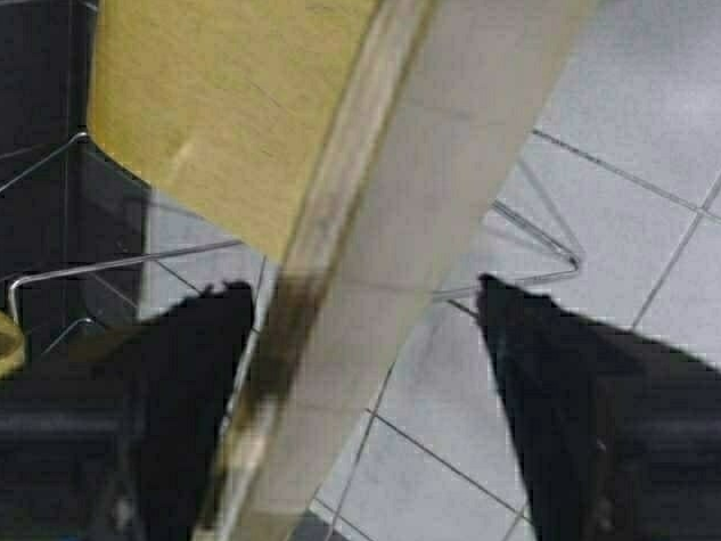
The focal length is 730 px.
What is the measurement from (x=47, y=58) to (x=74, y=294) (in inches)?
20.79

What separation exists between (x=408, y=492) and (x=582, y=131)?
2.190ft

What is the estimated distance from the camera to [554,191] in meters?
0.862

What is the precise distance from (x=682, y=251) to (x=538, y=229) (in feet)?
0.558

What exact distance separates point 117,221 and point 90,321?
28.9 cm

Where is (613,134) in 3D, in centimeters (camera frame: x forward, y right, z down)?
(79.8, 28.0, -15.0)

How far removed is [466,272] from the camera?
3.205 ft

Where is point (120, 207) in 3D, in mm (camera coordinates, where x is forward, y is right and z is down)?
(1328, -429, -112)

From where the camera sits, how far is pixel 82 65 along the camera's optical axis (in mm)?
1184

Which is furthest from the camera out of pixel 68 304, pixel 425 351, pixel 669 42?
pixel 68 304

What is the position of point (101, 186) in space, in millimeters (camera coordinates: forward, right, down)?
(1331, -463, -152)

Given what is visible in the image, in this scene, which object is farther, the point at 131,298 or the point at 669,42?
the point at 131,298

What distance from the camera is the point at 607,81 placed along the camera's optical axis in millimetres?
779

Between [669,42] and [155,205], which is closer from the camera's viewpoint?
[669,42]

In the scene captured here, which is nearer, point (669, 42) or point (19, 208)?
point (669, 42)

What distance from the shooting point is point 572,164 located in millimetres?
837

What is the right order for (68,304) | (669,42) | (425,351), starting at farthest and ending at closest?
1. (68,304)
2. (425,351)
3. (669,42)

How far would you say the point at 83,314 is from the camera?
5.017ft

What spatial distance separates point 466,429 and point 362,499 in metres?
0.288

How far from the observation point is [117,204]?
1.329 metres

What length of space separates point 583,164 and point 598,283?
148mm

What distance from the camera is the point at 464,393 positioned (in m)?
1.055

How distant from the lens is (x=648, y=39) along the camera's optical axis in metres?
0.739
